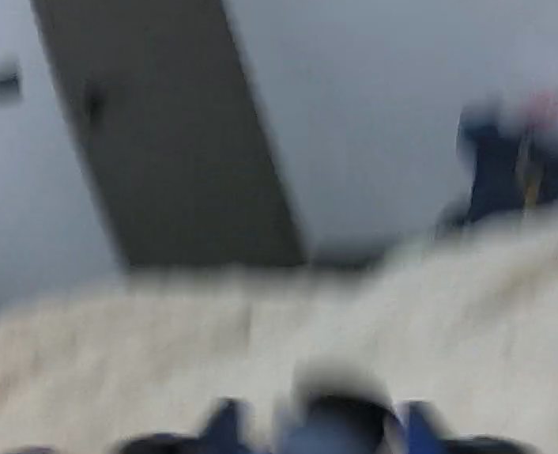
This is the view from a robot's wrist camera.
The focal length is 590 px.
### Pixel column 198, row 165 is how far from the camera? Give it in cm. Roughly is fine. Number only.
221

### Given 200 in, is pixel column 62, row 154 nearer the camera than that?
Yes

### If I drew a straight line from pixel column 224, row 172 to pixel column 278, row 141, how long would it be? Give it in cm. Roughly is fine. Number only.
28

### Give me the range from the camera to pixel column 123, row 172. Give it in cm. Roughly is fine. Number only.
200

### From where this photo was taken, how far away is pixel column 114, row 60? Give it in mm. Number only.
1987

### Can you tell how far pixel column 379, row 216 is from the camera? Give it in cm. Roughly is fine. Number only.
224

